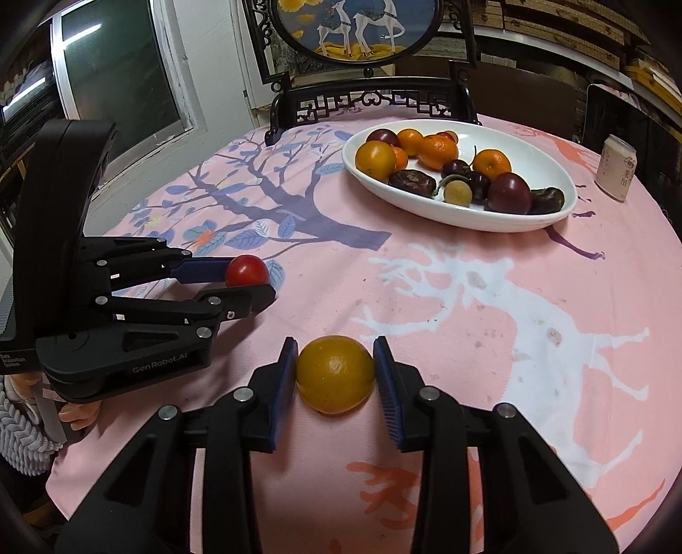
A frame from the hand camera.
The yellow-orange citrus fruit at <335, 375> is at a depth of 4.0 in.
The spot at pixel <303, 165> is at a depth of 12.4 in.
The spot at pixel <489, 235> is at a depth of 7.2 in.
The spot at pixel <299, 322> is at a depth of 6.2 in.
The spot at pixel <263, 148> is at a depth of 16.8 in.
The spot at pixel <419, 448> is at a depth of 2.5 in.
